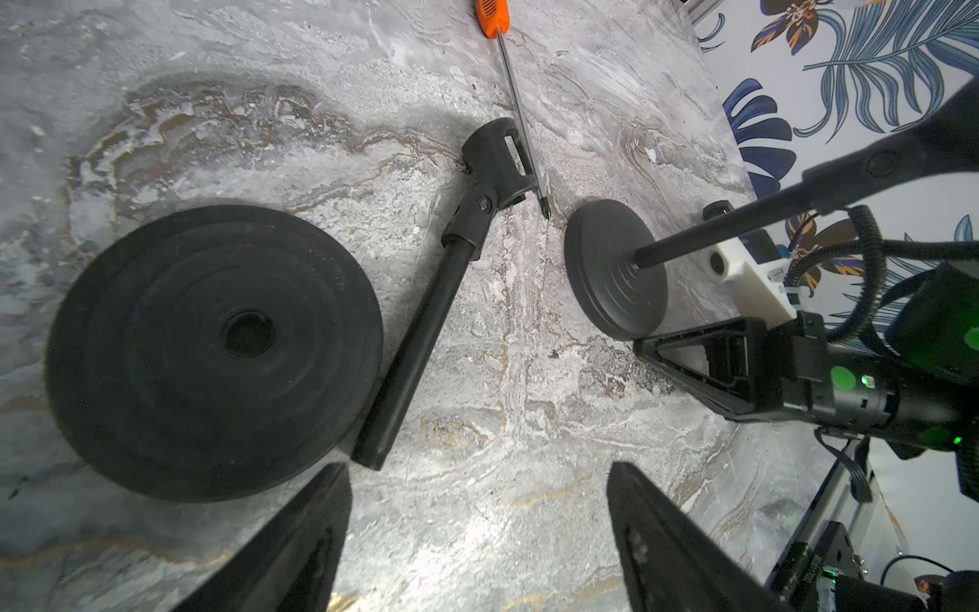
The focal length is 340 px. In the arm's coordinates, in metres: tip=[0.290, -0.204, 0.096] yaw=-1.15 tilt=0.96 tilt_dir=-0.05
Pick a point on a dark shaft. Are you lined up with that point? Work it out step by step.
Dark shaft: pixel (406, 371)
Spot straight below the gripper: (386, 458)
Gap right in the picture ≈ 0.001 m
Gap up in the picture ≈ 0.037 m
Picture right, in the arm's axes = (cos(yaw), sin(yaw)) = (cos(-1.15), sin(-1.15)) = (0.408, -0.913)
Picture up, in the arm's axes = (-sin(yaw), cos(yaw)) = (0.913, 0.408)
Move = gap right × picture right + gap up × picture up = 0.001 × (0.408, -0.913) + 0.037 × (0.913, 0.408) = (0.034, 0.014) m
Goal = tip + move = (0.290, -0.204) + (0.034, 0.014) = (0.324, -0.190) m
Distance to move = √(0.034² + 0.014²) = 0.037 m
Lined up (within 0.02 m)? 0.037 ≥ 0.02, so no
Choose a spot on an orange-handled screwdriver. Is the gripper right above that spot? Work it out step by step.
Orange-handled screwdriver: pixel (494, 26)
Spot straight below the gripper: (386, 458)
Gap right in the picture ≈ 0.054 m
Gap up in the picture ≈ 0.290 m
Picture right, in the arm's axes = (cos(yaw), sin(yaw)) = (cos(-1.15), sin(-1.15)) = (0.408, -0.913)
Picture up, in the arm's axes = (-sin(yaw), cos(yaw)) = (0.913, 0.408)
Move = gap right × picture right + gap up × picture up = 0.054 × (0.408, -0.913) + 0.290 × (0.913, 0.408) = (0.287, 0.069) m
Goal = tip + move = (0.290, -0.204) + (0.287, 0.069) = (0.577, -0.135) m
Distance to move = √(0.287² + 0.069²) = 0.295 m
Lined up (within 0.02 m)? 0.295 ≥ 0.02, so no
